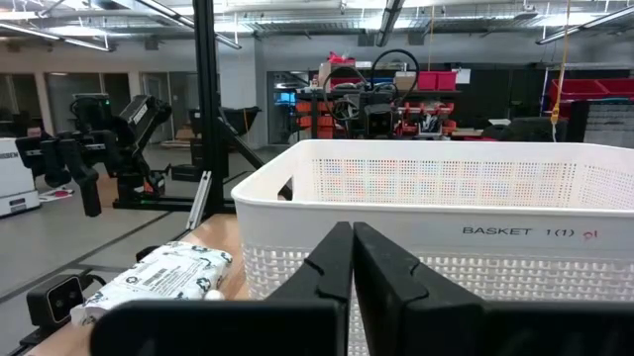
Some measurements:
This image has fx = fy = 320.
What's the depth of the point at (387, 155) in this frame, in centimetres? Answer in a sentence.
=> Measured from the camera, the point at (387, 155) is 42.2 cm away.
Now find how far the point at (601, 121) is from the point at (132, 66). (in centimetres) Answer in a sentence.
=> The estimated distance from the point at (601, 121) to the point at (132, 66) is 513.7 cm.
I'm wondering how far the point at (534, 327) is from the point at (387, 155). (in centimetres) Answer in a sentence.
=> The real-world distance between the point at (387, 155) and the point at (534, 327) is approximately 39.7 cm.
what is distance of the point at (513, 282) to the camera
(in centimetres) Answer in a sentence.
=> From the viewpoint of this photo, the point at (513, 282) is 16.8 cm away.
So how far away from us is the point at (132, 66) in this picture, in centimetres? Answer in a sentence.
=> The depth at the point at (132, 66) is 443.5 cm.
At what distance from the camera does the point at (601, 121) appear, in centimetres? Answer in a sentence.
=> The point at (601, 121) has a depth from the camera of 186.2 cm.
